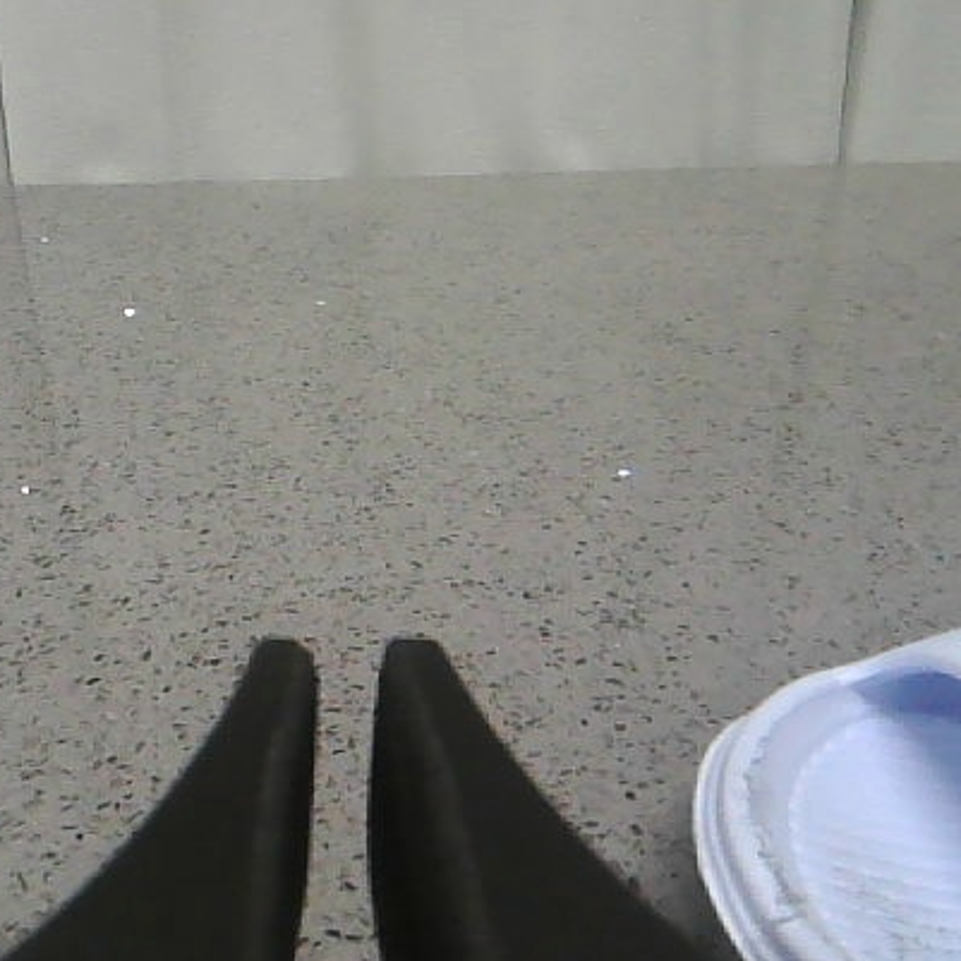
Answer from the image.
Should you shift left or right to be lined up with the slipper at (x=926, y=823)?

right

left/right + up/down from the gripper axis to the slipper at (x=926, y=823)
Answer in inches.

Right: 3.7in, down: 2.3in.

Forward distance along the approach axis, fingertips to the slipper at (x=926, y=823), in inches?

About 2.2in.

